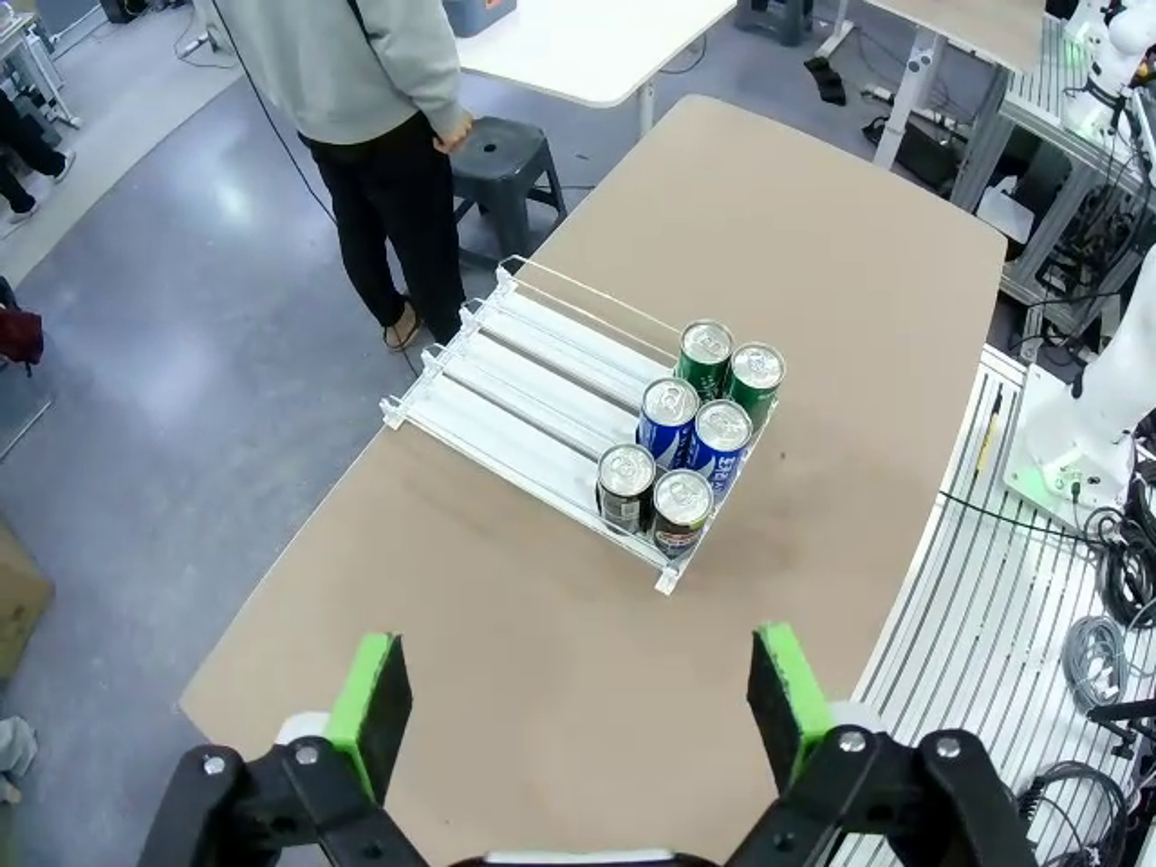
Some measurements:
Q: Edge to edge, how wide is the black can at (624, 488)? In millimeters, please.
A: 49
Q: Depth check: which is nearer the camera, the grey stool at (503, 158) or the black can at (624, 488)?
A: black can
